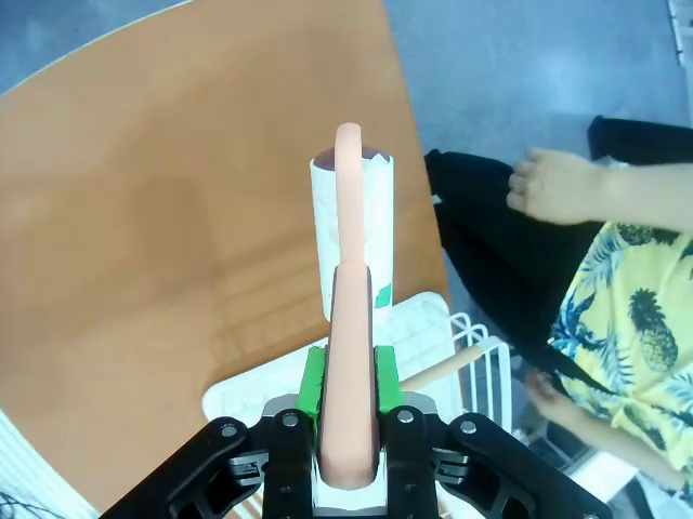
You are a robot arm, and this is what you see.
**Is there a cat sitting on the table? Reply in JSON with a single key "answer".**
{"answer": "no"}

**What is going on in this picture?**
A gripper with green pads holds a long pinkish-beige object above a brown table with a white roll on it, while a person in a yellow pineapple-print top sits nearby.

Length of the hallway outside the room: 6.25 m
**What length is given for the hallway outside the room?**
The hallway's length is given as 6.25 m.

**Give the depth of the table at <164, 216> relative to the camera. (in inches)**
It's roughly 13.5 in from the lens.

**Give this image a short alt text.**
Gripper holding a pinkish-beige object over a table

